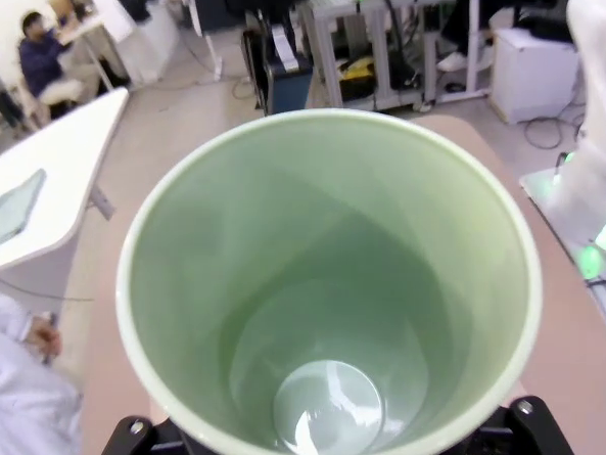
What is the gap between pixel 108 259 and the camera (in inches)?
19.43

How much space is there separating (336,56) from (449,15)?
835 mm

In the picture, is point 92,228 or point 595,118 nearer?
point 595,118

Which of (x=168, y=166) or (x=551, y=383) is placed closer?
(x=551, y=383)

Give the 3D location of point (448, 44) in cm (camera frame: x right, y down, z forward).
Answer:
(102.8, -131.3, 228.8)

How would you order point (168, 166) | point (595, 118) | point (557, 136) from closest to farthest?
point (595, 118) → point (557, 136) → point (168, 166)

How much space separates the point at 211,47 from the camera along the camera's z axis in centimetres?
294.4

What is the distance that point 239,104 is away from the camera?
98.05 inches

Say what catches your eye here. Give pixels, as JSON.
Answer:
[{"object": "green cup", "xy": [329, 294]}]

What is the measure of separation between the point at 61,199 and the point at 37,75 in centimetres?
268.2

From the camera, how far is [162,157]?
7.436ft

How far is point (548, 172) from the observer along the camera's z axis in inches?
23.84

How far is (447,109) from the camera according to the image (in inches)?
80.68

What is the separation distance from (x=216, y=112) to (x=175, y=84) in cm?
89.5

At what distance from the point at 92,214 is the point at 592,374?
7.911 feet

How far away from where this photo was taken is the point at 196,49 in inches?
137.95

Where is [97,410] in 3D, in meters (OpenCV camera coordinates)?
(-0.237, 0.208, 0.343)

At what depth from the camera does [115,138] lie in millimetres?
2637
